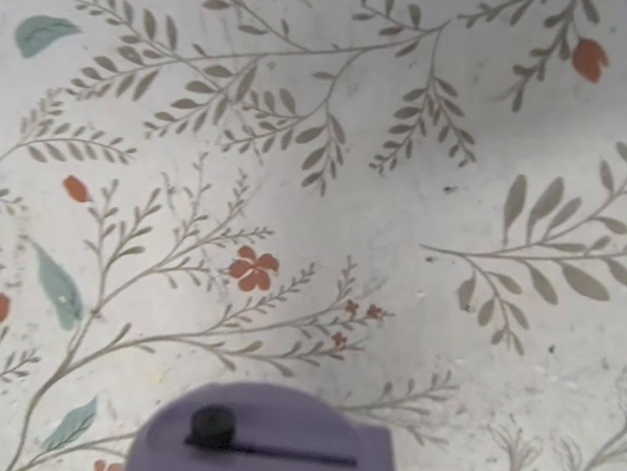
Question: What is the depth value of the surface at x=214, y=455? In inches, please. Answer in a sentence.
Answer: I'd say 3.0 in.

Question: Could you check if the surface at x=563, y=399 is closer to the camera than 10 in? Yes or no?
Answer: Yes

Question: What's the camera depth reading for the surface at x=292, y=69? In inches, please. Tell me briefly.
Answer: Estimated at 6.4 in.

